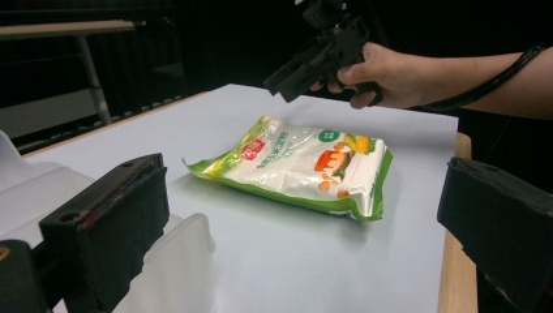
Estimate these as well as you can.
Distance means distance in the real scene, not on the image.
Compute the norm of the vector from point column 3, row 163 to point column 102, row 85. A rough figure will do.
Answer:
About 222 centimeters.
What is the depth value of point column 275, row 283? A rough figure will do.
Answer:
21 centimeters, roughly.
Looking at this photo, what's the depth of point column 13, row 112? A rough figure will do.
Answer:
Somewhere near 138 centimeters.
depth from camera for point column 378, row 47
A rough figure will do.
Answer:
That's 35 centimeters.
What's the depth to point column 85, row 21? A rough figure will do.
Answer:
I'd say 106 centimeters.
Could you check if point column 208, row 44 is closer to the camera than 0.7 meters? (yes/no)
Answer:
no
